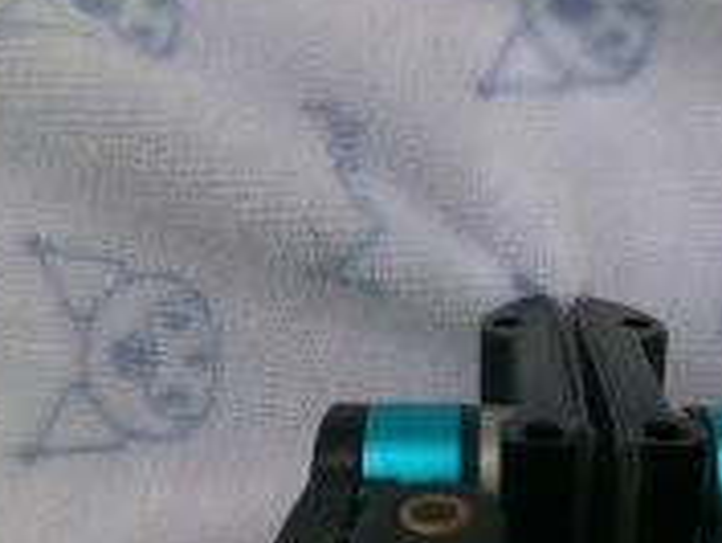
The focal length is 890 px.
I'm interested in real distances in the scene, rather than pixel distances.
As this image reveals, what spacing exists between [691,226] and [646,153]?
0.49 inches

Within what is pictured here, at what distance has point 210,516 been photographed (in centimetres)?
11.1

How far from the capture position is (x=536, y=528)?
0.079 metres

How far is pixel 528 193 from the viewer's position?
0.121 metres

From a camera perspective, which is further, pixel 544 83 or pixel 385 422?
pixel 544 83

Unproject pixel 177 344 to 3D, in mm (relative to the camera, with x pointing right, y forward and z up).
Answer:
(-23, 117, -10)

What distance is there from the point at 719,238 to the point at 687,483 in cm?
5.8

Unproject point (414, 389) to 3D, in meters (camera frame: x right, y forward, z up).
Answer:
(0.008, 0.122, -0.016)

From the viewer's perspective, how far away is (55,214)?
0.381 ft

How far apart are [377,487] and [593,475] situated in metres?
0.021

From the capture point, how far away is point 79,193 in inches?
4.53

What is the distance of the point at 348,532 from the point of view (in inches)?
3.08

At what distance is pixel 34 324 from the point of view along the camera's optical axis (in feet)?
0.379

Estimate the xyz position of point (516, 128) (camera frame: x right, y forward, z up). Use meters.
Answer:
(0.022, 0.124, 0.020)

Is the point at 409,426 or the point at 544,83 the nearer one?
the point at 409,426

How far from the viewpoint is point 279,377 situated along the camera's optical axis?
0.120 metres

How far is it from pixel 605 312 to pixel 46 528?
72 mm

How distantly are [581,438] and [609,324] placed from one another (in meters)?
0.027

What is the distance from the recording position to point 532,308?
11.3 cm

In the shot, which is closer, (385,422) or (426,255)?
(385,422)
